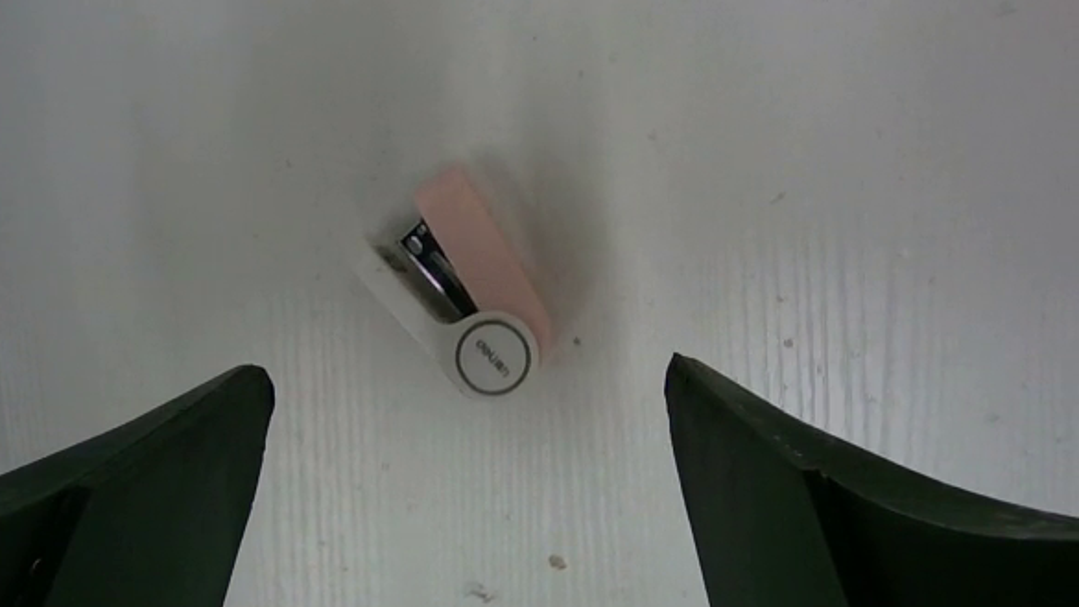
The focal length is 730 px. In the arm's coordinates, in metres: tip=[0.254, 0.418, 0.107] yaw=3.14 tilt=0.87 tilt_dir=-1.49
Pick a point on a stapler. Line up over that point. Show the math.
Stapler: pixel (469, 299)
Spot straight below the gripper: (494, 352)
Error right in the picture ≈ -0.007 m
Error up in the picture ≈ 0.015 m
Picture right, in the arm's axes = (cos(yaw), sin(yaw)) = (cos(3.14), sin(3.14)) = (-1.000, 0.002)
Picture up, in the arm's axes = (-sin(yaw), cos(yaw)) = (-0.002, -1.000)
Move = error right × picture right + error up × picture up = -0.007 × (-1.000, 0.002) + 0.015 × (-0.002, -1.000) = (0.007, -0.015) m
New position = tip + move = (0.254, 0.418) + (0.007, -0.015) = (0.261, 0.403) m
Distance to move = √(0.007² + (-0.015)²) = 0.017 m
Lined up before the move (within 0.02 m)? 0.017 < 0.02, so yes
